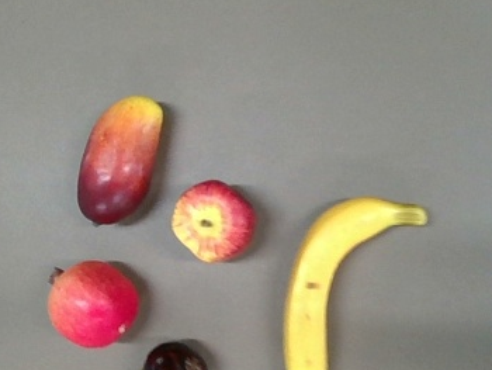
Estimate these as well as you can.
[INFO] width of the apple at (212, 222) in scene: 7.0cm
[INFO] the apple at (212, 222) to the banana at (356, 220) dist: 11.9cm
